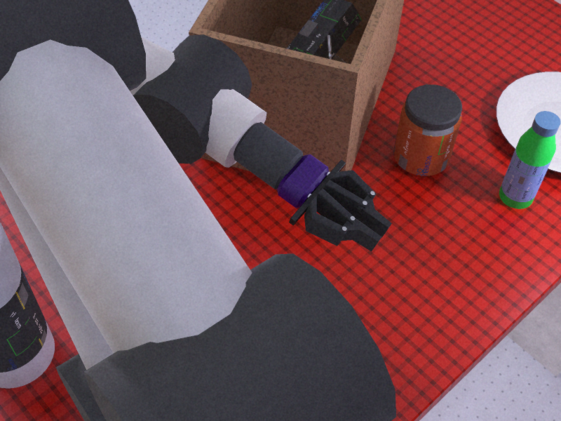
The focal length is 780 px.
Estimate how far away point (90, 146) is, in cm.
40.0
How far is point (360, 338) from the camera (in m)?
0.375
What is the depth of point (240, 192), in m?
1.035
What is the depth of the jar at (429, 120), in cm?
101.7
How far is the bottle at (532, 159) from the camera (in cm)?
94.9
